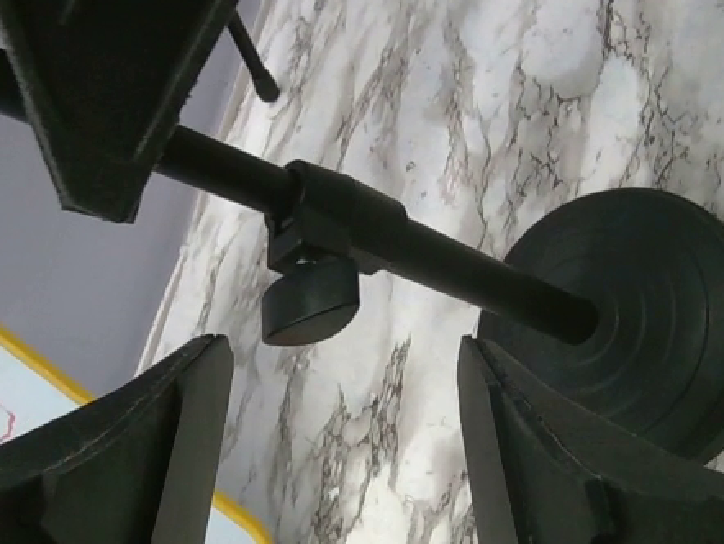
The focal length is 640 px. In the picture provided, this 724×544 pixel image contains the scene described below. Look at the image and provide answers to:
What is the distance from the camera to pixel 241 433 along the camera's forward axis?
16.90 inches

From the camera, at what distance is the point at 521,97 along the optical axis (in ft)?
1.041

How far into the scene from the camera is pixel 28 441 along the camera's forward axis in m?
0.087

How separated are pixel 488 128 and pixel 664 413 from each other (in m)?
0.176

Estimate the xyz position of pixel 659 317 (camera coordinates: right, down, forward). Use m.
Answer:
(0.100, 0.015, 0.214)

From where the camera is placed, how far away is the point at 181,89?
12.5 cm

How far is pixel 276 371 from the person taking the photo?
0.419 meters

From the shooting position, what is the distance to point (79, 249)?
58.0cm

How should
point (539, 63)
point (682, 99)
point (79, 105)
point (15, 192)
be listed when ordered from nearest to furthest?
point (79, 105)
point (682, 99)
point (539, 63)
point (15, 192)

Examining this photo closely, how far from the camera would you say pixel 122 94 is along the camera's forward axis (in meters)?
0.122

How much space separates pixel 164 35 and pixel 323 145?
0.341 meters

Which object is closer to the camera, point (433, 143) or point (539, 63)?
point (539, 63)

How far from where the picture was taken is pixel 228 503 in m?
0.313

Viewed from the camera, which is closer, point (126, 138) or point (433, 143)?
point (126, 138)

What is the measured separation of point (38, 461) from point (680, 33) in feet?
0.899

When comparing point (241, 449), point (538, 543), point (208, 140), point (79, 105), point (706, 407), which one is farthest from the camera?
point (241, 449)

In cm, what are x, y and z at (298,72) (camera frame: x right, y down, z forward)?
(-5.1, -16.2, 52.5)

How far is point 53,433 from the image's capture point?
0.089m

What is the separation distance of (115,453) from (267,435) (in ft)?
1.085

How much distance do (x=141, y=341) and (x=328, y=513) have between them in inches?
13.70

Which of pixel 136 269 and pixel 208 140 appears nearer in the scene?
pixel 208 140

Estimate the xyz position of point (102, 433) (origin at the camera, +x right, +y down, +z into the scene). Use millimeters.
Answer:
(-36, 22, 88)

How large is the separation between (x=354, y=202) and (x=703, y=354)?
0.411 ft
